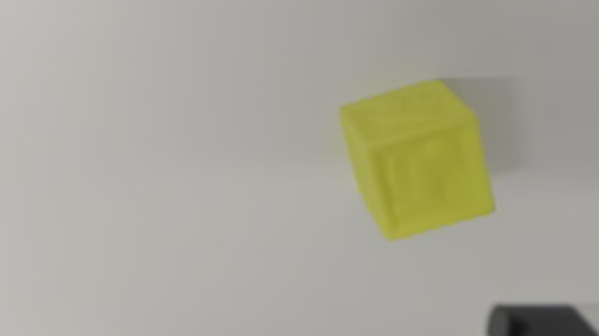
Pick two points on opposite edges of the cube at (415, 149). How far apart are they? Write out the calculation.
Actual span ~ 7.2 cm
Edges: (399, 89), (437, 226)
Span in pixels = sqrt((437 - 399)**2 + (226 - 89)**2) = 142 px
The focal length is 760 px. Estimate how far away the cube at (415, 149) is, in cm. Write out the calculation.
Depth = focal length * actual span / span in pixels = 760 * 7.2 / 142 = 38.5 cm
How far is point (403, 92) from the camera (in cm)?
39.7
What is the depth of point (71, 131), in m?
0.411
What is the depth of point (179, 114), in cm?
40.9
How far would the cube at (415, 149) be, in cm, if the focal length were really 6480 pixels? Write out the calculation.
Depth = focal length * actual span / span in pixels = 6480 * 7.2 / 142 = 328.6 cm
